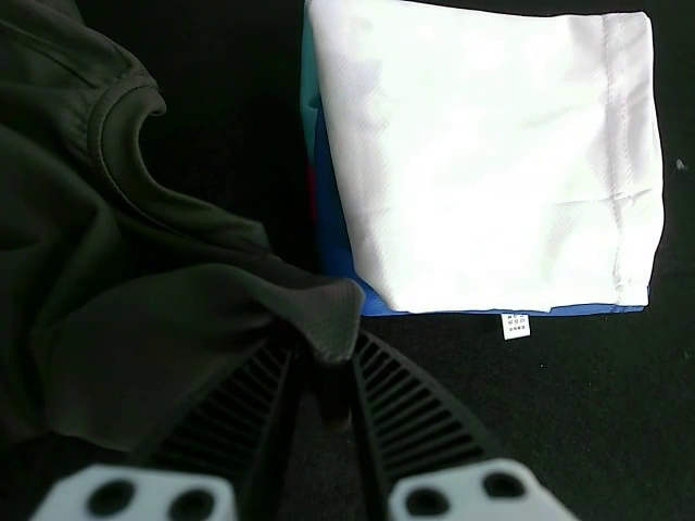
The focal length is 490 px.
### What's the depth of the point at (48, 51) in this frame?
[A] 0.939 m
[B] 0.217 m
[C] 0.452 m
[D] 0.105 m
[B]

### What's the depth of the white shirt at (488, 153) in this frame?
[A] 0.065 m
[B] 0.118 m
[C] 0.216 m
[C]

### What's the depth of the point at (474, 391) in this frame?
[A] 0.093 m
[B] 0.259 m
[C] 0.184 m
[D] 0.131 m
[B]

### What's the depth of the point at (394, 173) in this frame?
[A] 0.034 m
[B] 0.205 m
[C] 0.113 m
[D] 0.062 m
[B]

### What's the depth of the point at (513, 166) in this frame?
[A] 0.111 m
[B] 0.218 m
[B]

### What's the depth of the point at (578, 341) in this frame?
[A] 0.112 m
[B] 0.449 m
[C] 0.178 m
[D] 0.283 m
[D]

